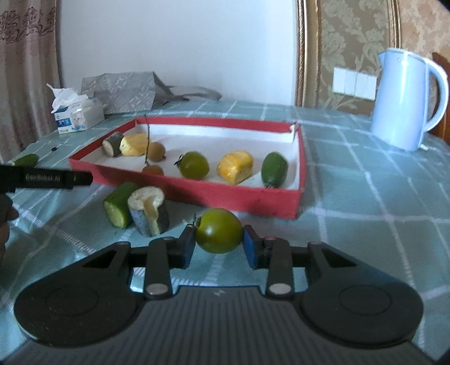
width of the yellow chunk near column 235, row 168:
0.043 m
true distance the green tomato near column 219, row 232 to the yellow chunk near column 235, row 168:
0.122 m
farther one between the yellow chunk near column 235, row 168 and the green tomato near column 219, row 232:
The yellow chunk
